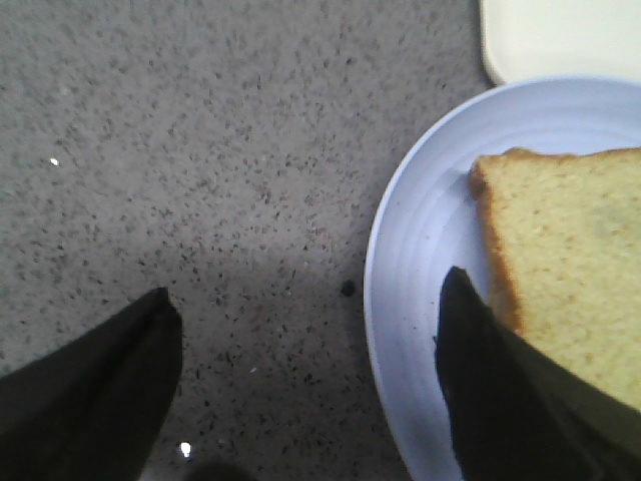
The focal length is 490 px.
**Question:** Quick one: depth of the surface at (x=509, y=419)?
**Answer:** I'd estimate 3.3in.

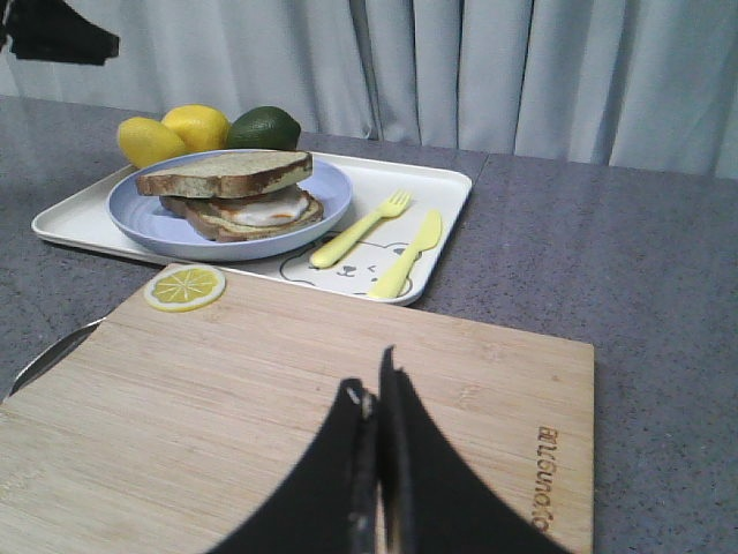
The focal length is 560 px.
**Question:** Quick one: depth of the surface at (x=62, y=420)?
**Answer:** I'd estimate 12.9in.

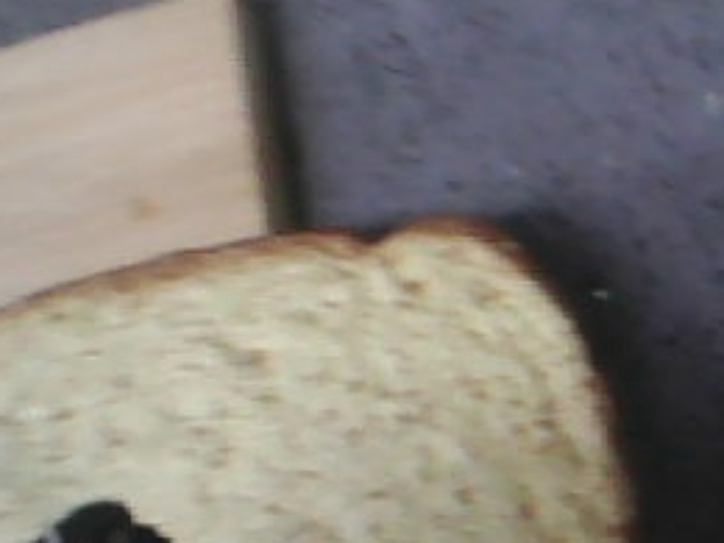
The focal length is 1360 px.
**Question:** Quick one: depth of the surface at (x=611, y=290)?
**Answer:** I'd estimate 10.3in.

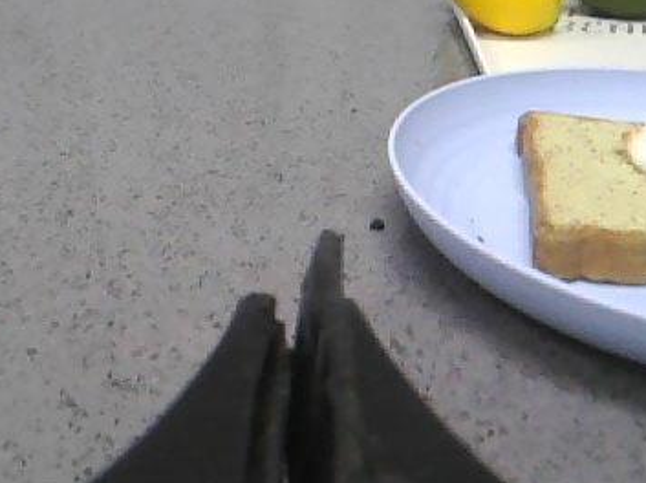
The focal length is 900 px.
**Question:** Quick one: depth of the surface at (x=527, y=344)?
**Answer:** I'd estimate 10.9in.

